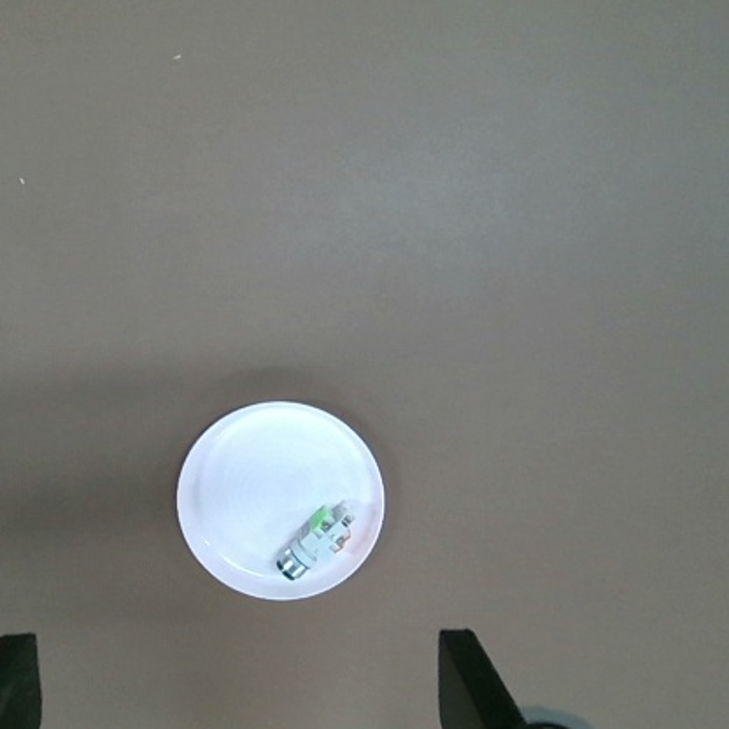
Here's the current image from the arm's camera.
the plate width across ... 19 centimeters
